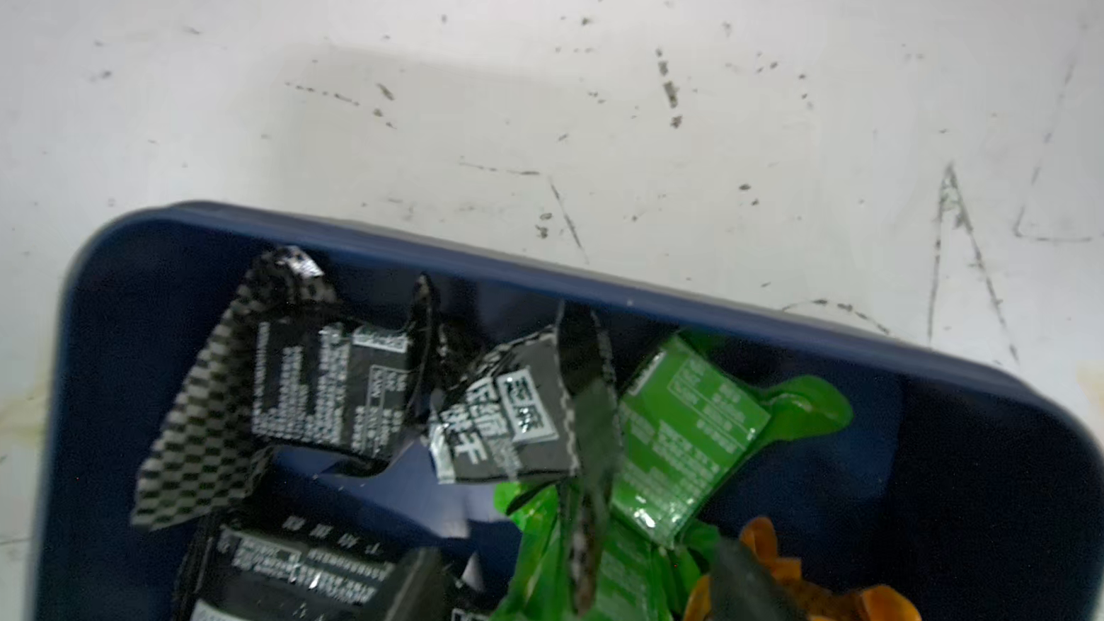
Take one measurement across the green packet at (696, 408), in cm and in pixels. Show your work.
Actual size: about 3.3 cm
Edge pixels: (657, 351), (737, 467)
Apparent size = sqrt((737 - 657)^2 + (467 - 351)^2) = 141 px
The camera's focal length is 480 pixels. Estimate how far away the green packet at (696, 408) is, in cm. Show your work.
Distance = focal length * actual size / apparent size = 480 * 3.3 / 141 = 11.2 cm
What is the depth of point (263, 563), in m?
0.13
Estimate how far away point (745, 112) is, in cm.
13.2
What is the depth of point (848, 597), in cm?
12.6
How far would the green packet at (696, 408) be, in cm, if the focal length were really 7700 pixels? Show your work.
Distance = focal length * actual size / apparent size = 7700 * 3.3 / 141 = 180.2 cm
